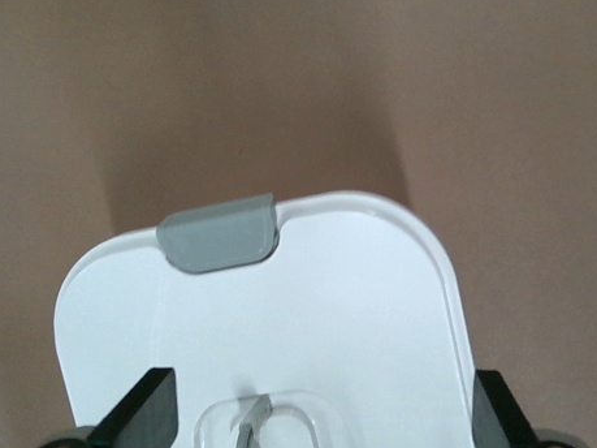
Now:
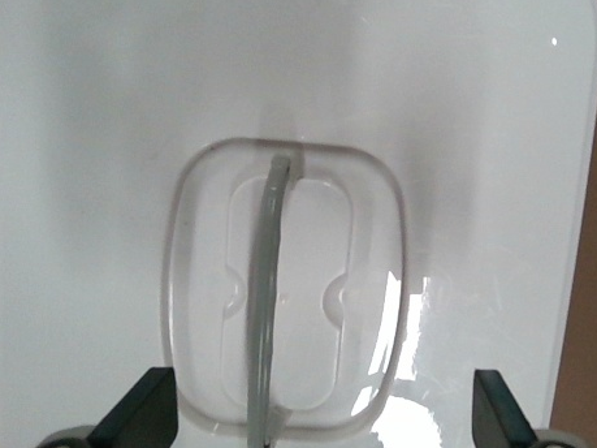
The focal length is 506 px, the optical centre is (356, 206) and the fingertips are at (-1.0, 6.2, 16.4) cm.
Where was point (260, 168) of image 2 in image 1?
[244, 413]
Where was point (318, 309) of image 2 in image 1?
out of view
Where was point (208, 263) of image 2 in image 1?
out of view
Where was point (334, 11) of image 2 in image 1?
[256, 308]
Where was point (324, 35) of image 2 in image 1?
[256, 325]
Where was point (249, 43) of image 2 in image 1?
[210, 343]
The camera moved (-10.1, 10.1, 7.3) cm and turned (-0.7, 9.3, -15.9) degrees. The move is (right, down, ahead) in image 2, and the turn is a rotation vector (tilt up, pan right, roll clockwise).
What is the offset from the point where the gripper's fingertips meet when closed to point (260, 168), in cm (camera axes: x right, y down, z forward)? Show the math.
Match in image 1: (244, 413)
Lens distortion: small
With the camera's turn undone = (244, 413) rotated by (0.7, -9.3, 15.9) degrees = (100, 366)
Shift in y = 366 - 168 = 198 px
Pixels from centre = 366 - 206 = 160 px
Depth = (focal length × move down - pixels from centre × move ahead) / shift = (506 × 10.1 - 160 × 7.3) / 198 = (5110.6 - 1168) / 198 = 3942.6 / 198 = 19.9 cm
Right of the camera = (x - centre x) × depth / focal length = (260 - 356) × 19.9 / 506 = -3.8 cm
Down from the camera = (y - centre y) × depth / focal length = (168 - 206) × 19.9 / 506 = -1.5 cm
From the fingertips = (right, down, depth) - fingertips = (-3.8, -1.5, 19.9) - (-1.0, 6.2, 16.4) = (-2.8, -7.7, 3.5) cm
Between the fingers? no
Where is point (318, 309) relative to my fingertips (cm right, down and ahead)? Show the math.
Match in image 1: out of view, so can't triangulate
Depth ≈ 20.5 cm
Right of the camera = (x - centre x) × depth / focal length = (318 - 356) × 20.5 / 506 = -1.5 cm
Down from the camera = (y - centre y) × depth / focal length = (309 - 206) × 20.5 / 506 = 4.2 cm
From the fingertips = (right, down, depth) - fingertips = (-1.5, 4.2, 20.5) - (-1.0, 6.2, 16.4) = (-0.5, -2.0, 4.1) cm
Between the fingers? no
